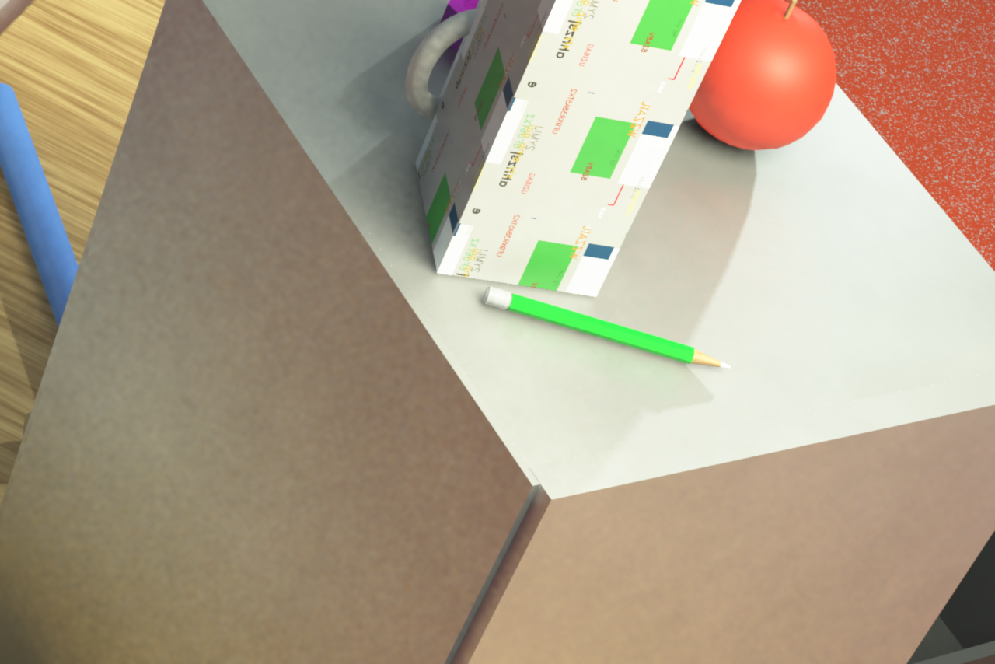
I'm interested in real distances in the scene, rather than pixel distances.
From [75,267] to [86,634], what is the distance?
403 mm

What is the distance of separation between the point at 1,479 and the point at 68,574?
0.772ft

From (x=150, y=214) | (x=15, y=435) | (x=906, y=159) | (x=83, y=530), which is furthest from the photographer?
(x=906, y=159)

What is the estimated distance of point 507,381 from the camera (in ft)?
3.863

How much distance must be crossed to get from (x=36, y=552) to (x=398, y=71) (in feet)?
1.218

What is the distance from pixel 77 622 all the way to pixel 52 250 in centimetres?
40.3

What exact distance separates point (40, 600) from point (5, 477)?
205mm

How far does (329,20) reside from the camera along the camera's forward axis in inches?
51.82

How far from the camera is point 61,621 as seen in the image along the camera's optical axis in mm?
1503

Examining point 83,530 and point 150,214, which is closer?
point 150,214

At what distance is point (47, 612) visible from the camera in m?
1.514

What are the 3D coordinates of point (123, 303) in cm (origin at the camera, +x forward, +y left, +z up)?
(139.7, 18.2, 1.4)

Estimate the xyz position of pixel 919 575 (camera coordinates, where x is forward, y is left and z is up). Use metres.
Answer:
(1.368, -0.201, -0.116)

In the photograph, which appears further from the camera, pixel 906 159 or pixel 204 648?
pixel 906 159

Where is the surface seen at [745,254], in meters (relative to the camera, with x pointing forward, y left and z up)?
(1.294, -0.112, 0.035)

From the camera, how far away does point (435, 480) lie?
119.4cm

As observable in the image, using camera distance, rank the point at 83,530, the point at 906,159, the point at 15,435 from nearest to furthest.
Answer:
1. the point at 83,530
2. the point at 15,435
3. the point at 906,159

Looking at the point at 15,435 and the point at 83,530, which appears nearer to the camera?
the point at 83,530

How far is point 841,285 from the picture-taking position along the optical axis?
51.23 inches

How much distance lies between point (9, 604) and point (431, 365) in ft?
1.498

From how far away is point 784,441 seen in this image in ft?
3.964

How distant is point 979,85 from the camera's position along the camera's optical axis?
11.724 ft

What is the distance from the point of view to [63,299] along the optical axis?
5.920 feet
